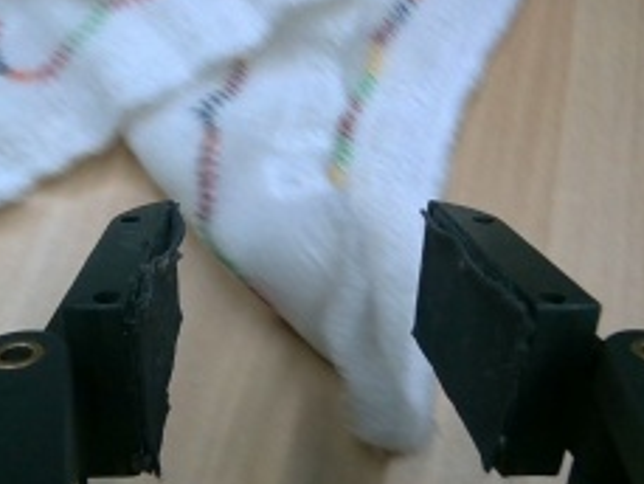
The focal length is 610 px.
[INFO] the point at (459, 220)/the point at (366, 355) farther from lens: the point at (366, 355)
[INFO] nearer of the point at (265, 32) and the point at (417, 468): the point at (417, 468)
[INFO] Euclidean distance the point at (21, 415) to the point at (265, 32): 12 cm
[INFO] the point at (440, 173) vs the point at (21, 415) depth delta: 10 cm
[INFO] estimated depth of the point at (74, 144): 15 cm
